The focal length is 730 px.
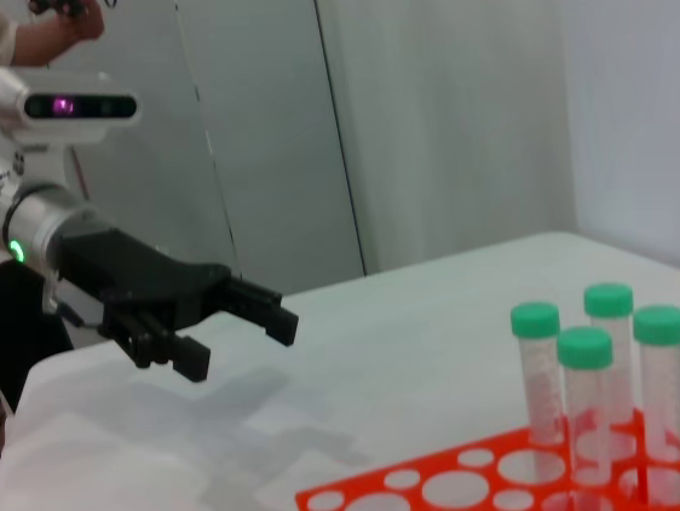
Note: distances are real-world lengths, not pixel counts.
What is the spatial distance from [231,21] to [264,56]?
0.11m

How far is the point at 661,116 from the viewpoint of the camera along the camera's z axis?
69.8 cm

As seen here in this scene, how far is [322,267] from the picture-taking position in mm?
1923

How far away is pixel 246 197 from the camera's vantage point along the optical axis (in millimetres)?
1861

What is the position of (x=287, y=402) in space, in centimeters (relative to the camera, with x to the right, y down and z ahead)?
(-4.0, 11.1, 55.2)

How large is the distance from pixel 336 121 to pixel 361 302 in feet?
3.78

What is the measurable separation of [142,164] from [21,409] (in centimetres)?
128.9

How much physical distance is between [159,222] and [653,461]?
167.5 centimetres

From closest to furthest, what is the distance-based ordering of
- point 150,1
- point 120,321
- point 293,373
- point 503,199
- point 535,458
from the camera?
point 535,458, point 120,321, point 293,373, point 503,199, point 150,1

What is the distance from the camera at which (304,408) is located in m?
0.54

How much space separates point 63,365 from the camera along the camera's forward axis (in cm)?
68.2

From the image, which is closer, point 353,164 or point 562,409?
point 562,409

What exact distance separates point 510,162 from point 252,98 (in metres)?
0.90

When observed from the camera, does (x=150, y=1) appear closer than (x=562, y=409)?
No

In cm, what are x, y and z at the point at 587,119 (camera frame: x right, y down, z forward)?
(26.9, -14.8, 80.3)

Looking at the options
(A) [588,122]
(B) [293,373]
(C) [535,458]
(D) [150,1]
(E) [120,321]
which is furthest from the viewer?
(D) [150,1]

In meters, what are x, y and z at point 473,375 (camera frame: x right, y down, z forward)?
(0.100, 0.091, 0.553)

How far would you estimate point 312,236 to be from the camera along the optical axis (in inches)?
74.78

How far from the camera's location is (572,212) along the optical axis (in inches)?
34.63

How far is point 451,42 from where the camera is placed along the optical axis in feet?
3.81

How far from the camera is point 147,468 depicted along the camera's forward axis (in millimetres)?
488

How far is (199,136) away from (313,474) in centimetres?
146.5
